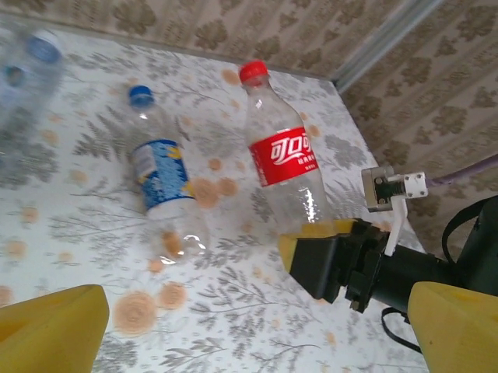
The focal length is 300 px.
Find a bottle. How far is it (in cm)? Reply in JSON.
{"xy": [180, 235], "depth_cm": 35.2}
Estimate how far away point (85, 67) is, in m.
0.41
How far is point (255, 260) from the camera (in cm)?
41.3
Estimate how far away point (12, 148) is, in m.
0.32
